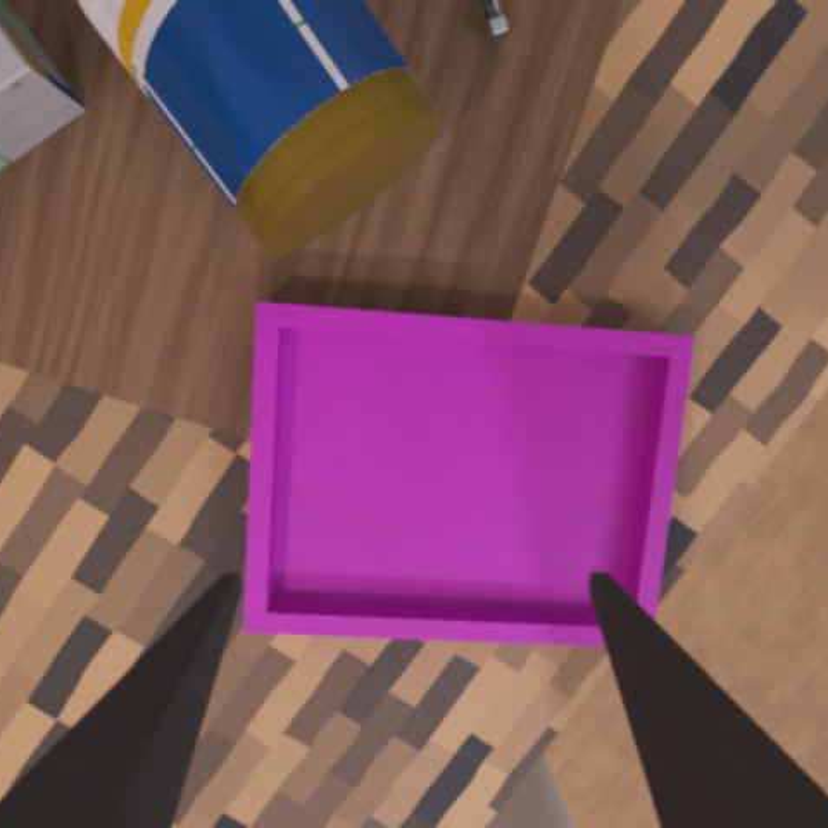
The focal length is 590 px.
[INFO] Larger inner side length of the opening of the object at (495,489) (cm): 14
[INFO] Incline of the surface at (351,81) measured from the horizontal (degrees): 21
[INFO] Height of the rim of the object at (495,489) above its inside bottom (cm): 1
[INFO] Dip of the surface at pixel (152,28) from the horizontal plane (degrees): 38
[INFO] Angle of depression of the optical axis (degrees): 81
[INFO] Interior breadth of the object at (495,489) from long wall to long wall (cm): 11
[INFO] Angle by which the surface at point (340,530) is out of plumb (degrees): 90
